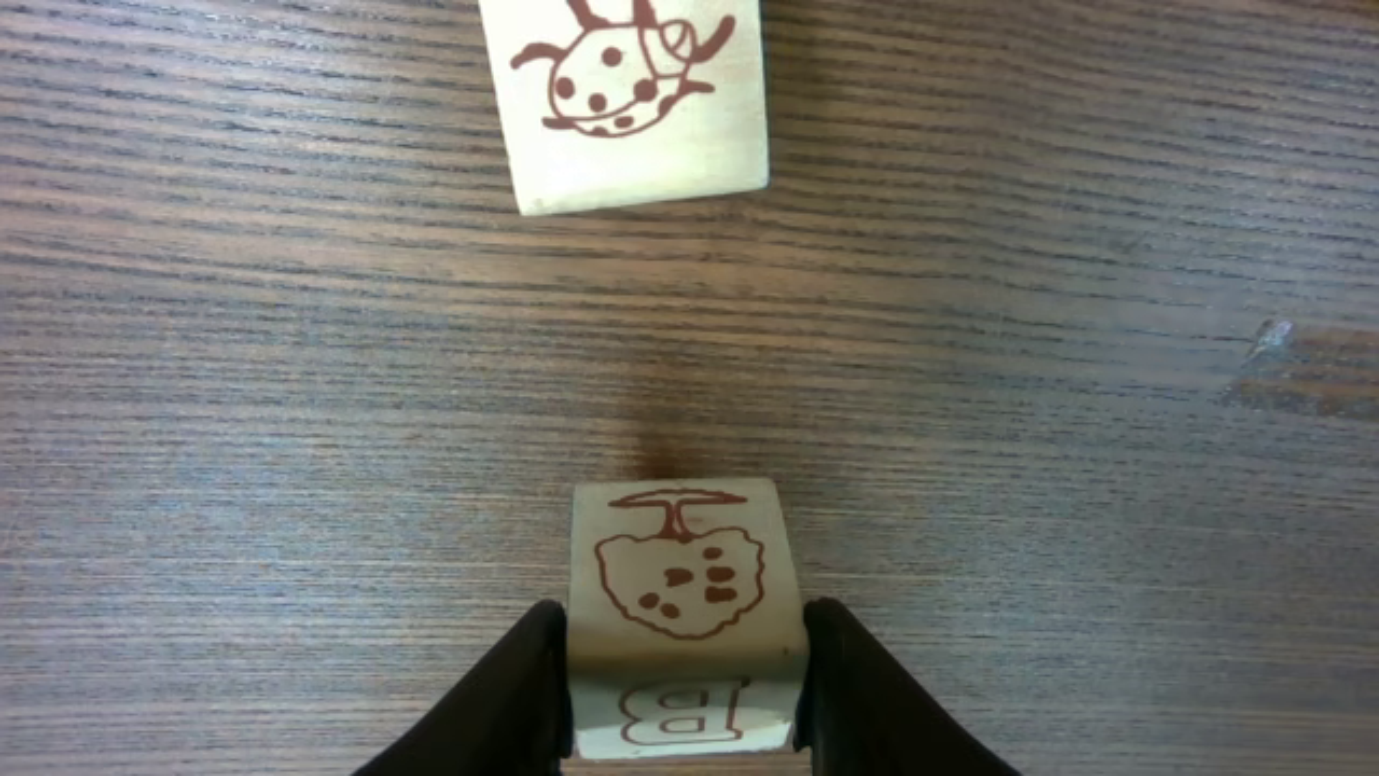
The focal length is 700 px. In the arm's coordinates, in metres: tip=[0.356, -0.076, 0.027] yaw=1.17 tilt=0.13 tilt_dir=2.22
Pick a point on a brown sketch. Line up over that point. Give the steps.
Brown sketch: pixel (681, 574)
Spot straight below the gripper: (684, 637)
Error right in the image: about -0.001 m
Error up in the image: about 0.009 m
Image right, in the arm's axes = (cos(yaw), sin(yaw)) = (cos(1.17), sin(1.17)) = (0.390, 0.921)
Image up, in the arm's axes = (-sin(yaw), cos(yaw)) = (-0.921, 0.390)
Move = error right * image right + error up * image up = -0.001 * (0.390, 0.921) + 0.009 * (-0.921, 0.390) = (-0.009, 0.003) m
New position = tip + move = (0.356, -0.076) + (-0.009, 0.003) = (0.347, -0.073) m
Distance to move = sqrt((-0.009)^2 + 0.003^2) = 0.009 m
Lined up before moving (within 0.02 m)? 0.009 < 0.02, so yes
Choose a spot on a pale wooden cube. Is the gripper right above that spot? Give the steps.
Pale wooden cube: pixel (630, 76)
Spot straight below the gripper: (684, 637)
Error right in the image: about -0.006 m
Error up in the image: about 0.071 m
Image right, in the arm's axes = (cos(yaw), sin(yaw)) = (cos(1.17), sin(1.17)) = (0.390, 0.921)
Image up, in the arm's axes = (-sin(yaw), cos(yaw)) = (-0.921, 0.390)
Move = error right * image right + error up * image up = -0.006 * (0.390, 0.921) + 0.071 * (-0.921, 0.390) = (-0.068, 0.022) m
New position = tip + move = (0.356, -0.076) + (-0.068, 0.022) = (0.288, -0.054) m
Distance to move = sqrt((-0.068)^2 + 0.022^2) = 0.071 m
Lined up (within 0.02 m)? 0.071 >= 0.02, so no
